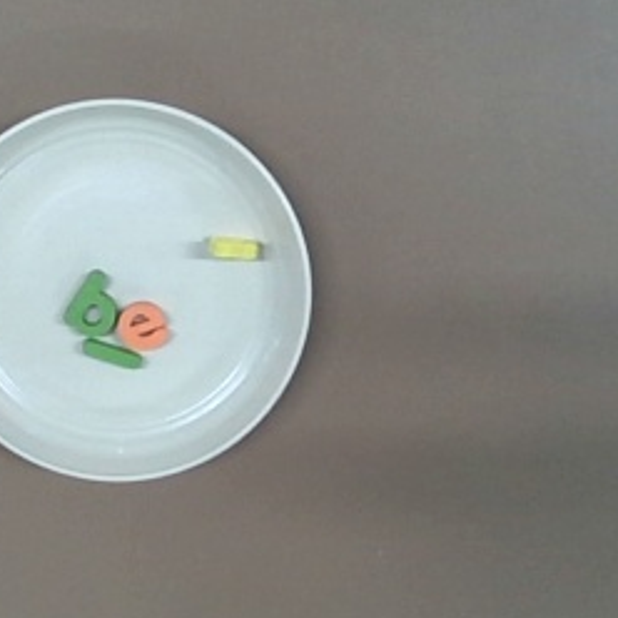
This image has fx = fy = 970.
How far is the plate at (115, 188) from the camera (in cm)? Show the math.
Actual size ≈ 19.8 cm
Opposite edges: (117, 100), (117, 479)
Apparent size = 479 - 100 = 379 px
Depth = focal length * actual size / apparent size = 970 * 19.8 / 379 = 50.7 cm
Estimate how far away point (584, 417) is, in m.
0.527
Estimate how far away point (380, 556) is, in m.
0.544
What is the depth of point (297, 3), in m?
0.482
